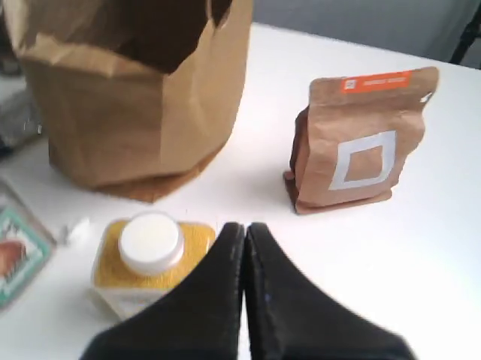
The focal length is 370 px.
Measured against the claw, the brown paper bag at <359, 127> lies right.
The approach-axis offset between the TCP and the brown paper bag at <359, 127> is 25 cm.
